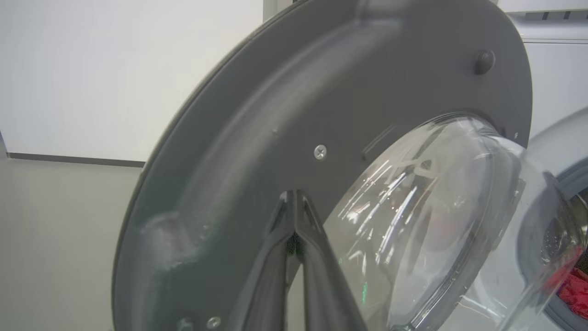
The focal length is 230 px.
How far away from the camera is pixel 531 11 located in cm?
24.7

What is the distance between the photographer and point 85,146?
440mm

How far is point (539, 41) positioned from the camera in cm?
26.0

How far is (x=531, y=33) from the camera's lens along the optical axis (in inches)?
10.27

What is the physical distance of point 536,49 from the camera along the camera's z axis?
265 millimetres

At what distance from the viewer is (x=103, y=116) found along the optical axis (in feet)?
1.42
